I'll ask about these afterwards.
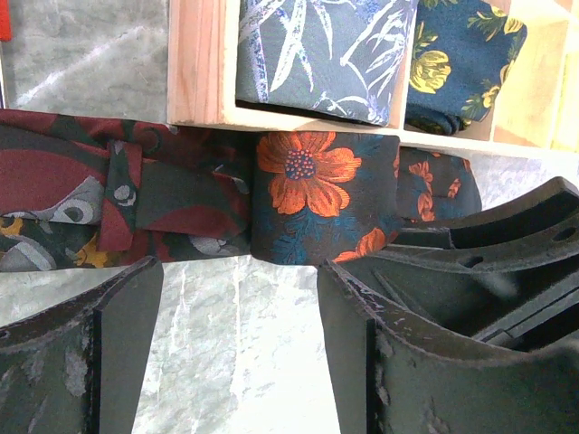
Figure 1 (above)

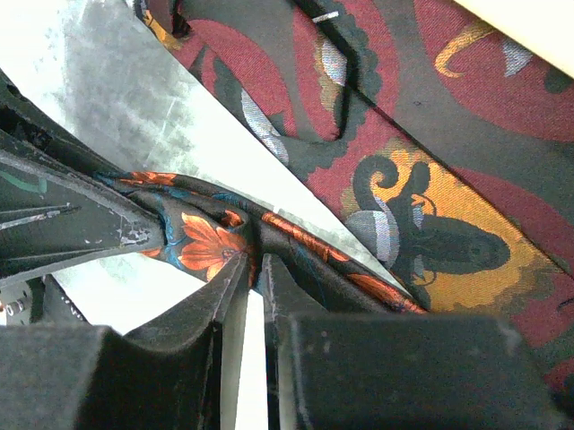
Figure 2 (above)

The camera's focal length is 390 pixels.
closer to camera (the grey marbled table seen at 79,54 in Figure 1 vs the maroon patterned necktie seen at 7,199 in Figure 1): The maroon patterned necktie
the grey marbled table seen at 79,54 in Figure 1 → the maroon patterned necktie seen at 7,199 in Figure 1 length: 65 millimeters
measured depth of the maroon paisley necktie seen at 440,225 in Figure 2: 112 millimeters
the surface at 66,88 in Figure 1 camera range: 150 millimeters
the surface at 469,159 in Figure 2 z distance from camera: 106 millimeters
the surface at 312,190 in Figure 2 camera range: 132 millimeters
